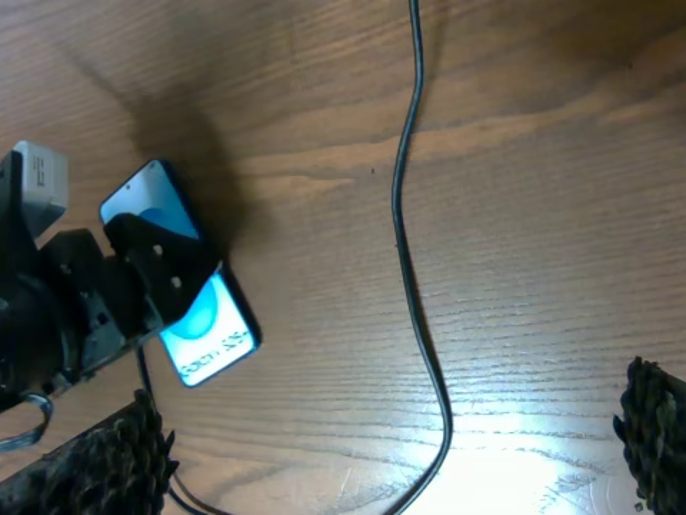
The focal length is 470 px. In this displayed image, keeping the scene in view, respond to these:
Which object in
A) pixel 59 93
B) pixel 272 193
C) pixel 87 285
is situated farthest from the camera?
pixel 59 93

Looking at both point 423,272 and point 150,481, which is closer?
point 150,481

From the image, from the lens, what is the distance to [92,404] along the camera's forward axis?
0.407m

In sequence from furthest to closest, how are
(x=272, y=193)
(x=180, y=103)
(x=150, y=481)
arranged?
(x=180, y=103)
(x=272, y=193)
(x=150, y=481)

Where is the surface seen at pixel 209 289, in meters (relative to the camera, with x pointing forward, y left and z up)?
(0.327, 0.091, -0.022)

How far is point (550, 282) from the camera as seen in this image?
237mm

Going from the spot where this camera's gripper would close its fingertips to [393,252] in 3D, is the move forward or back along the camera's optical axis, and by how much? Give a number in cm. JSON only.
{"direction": "forward", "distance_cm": 18.1}

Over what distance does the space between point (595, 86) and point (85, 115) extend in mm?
375

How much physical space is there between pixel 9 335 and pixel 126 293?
51 mm

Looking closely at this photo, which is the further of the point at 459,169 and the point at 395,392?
the point at 395,392

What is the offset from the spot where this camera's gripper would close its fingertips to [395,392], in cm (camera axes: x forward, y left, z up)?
(18.6, -2.5, -4.8)

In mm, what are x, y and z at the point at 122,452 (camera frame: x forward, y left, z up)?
(83, 38, -34)

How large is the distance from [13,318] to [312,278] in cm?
15.4

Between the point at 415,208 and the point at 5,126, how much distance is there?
1.298ft

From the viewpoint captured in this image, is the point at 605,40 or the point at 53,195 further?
the point at 53,195

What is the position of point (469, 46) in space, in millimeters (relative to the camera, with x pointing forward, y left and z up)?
(249, -70, 116)

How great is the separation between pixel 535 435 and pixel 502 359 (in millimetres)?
44

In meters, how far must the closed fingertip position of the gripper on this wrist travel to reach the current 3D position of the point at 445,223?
0.182

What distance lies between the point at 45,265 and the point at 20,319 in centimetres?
3.1

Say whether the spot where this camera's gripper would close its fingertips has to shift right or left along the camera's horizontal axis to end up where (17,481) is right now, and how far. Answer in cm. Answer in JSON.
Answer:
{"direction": "left", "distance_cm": 5.3}

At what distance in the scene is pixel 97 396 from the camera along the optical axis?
403 mm

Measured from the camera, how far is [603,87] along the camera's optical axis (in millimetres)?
220

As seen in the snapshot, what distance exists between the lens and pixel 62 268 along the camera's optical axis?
24.1 centimetres

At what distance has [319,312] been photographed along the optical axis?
0.988 ft

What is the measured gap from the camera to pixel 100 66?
0.379 meters

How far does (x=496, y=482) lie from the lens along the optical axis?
0.839 feet

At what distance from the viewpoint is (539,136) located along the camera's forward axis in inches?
9.27
